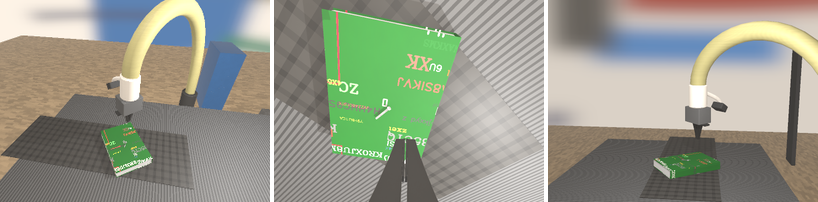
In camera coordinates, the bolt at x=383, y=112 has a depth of 209 millimetres.
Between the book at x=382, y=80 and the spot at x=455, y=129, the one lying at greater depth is the spot at x=455, y=129.
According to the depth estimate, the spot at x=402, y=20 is 182 millimetres from the camera.
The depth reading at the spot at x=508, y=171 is 314 millimetres.
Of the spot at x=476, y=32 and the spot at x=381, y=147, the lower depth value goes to the spot at x=476, y=32.
